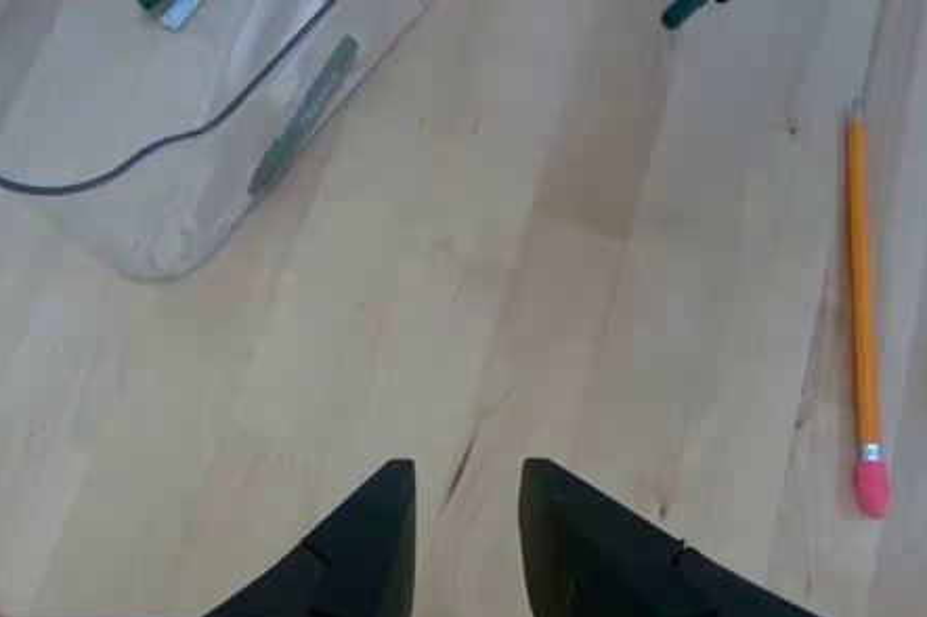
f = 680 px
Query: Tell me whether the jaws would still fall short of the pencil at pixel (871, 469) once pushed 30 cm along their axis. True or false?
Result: False.
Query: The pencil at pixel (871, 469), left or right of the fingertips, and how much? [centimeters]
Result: Right: 19.1 cm.
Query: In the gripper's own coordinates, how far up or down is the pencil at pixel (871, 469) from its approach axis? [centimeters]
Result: Down: 7.7 cm.
